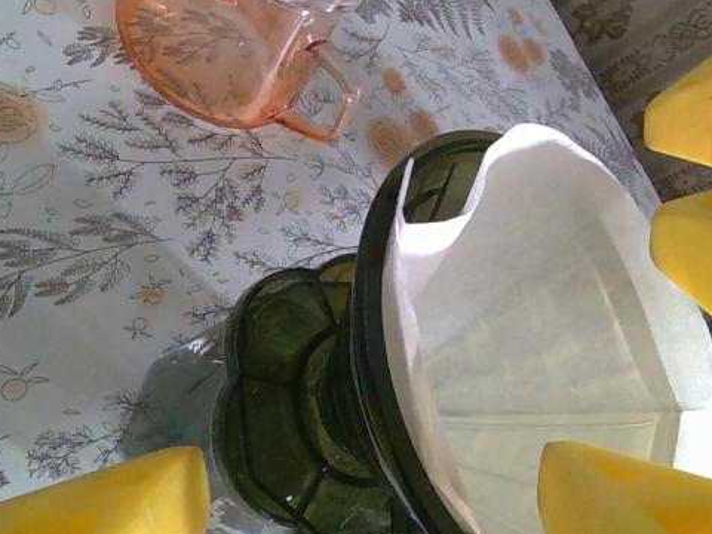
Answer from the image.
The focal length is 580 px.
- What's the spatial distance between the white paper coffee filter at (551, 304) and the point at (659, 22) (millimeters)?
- Roughly 585 millimeters.
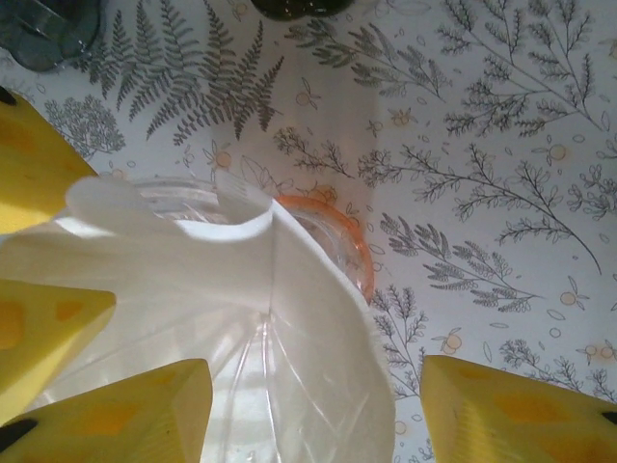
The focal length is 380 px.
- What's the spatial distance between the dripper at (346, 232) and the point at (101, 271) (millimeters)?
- Roughly 166 millimeters.
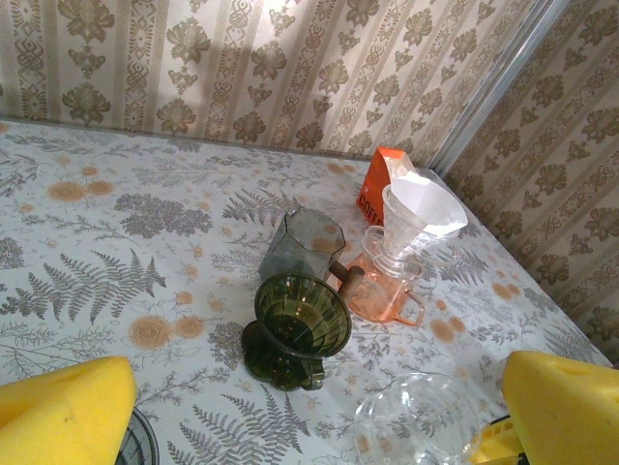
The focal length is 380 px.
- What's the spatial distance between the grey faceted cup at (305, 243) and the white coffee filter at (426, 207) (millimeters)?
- Roughly 160 millimeters.
